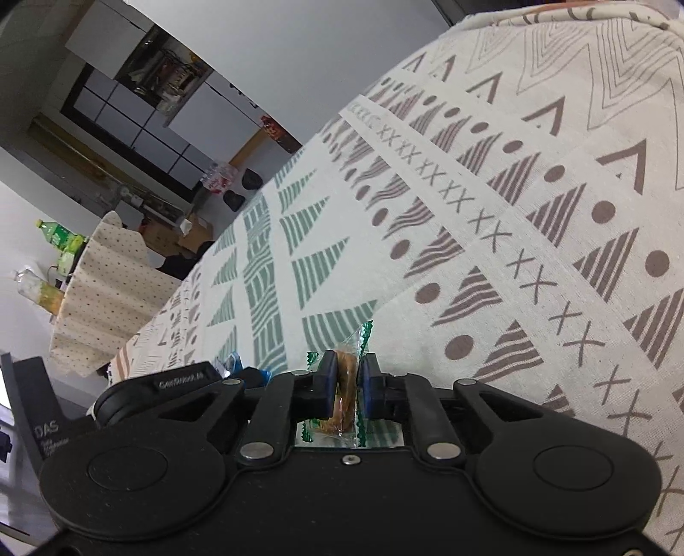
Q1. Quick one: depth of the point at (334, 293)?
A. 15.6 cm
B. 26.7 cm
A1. B

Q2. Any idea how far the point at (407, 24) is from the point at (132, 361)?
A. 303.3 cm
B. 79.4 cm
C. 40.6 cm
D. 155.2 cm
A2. D

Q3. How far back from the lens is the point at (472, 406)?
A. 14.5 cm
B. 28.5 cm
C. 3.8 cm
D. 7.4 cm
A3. D

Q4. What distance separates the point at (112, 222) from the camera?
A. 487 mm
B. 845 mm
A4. B

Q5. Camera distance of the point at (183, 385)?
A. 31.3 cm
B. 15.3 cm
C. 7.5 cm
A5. B

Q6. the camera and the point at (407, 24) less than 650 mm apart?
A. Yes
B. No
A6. B

